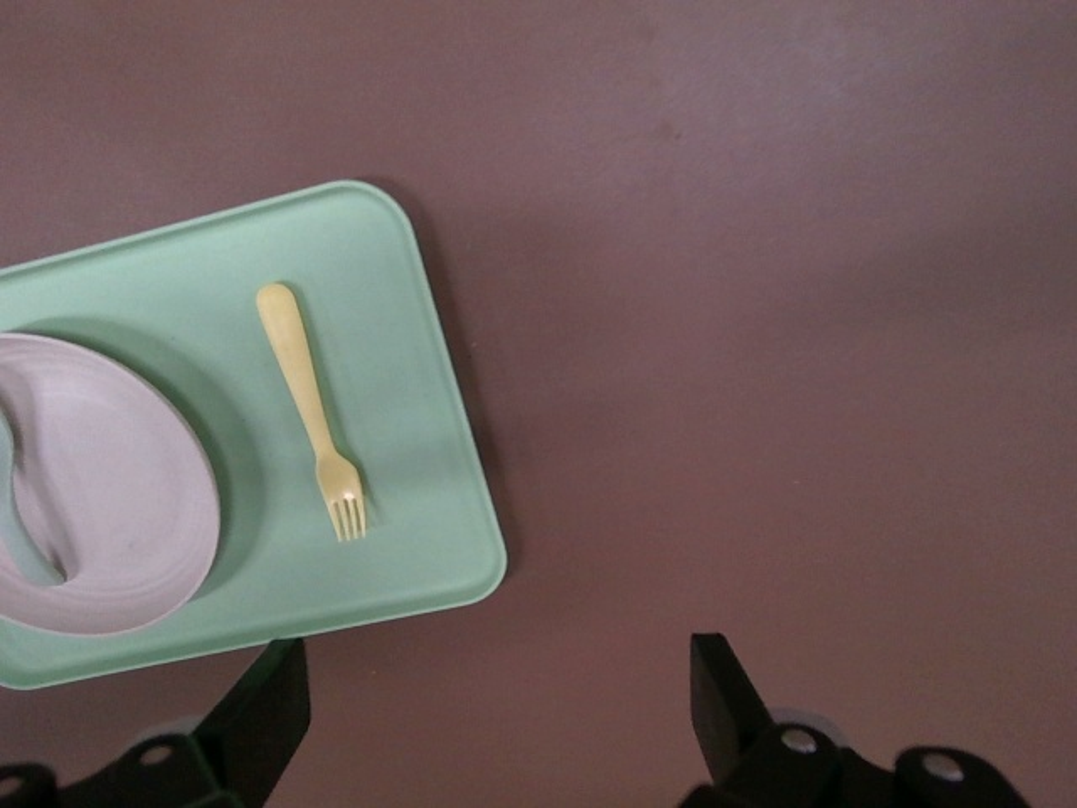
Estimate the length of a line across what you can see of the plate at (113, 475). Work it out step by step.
Physical span ≈ 12.7 cm
Edge pixels: (15, 483), (214, 483)
Apparent span = 214 - 15 = 199 px
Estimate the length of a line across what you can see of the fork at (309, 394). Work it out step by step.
Physical span ≈ 16.1 cm
Edge pixels: (271, 285), (358, 536)
Apparent span = sqrt((358 - 271)^2 + (536 - 285)^2) = 266 px
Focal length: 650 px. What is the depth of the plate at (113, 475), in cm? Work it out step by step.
Distance = focal length * physical span / apparent span = 650 * 12.7 / 199 = 41.5 cm
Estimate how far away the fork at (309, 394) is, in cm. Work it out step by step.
Distance = focal length * physical span / apparent span = 650 * 16.1 / 266 = 39.3 cm
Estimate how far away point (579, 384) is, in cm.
38.4
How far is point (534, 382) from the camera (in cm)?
38.3
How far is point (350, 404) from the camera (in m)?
0.386
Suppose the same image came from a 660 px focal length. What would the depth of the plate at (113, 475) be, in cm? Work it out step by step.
Distance = focal length * physical span / apparent span = 660 * 12.7 / 199 = 42.1 cm
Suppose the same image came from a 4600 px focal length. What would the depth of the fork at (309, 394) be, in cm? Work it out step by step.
Distance = focal length * physical span / apparent span = 4600 * 16.1 / 266 = 278.4 cm
